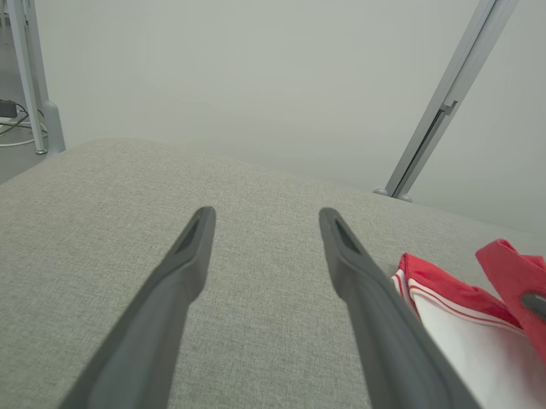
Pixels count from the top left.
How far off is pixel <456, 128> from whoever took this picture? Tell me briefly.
65.6 centimetres or so.
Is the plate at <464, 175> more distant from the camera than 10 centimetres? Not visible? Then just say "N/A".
N/A
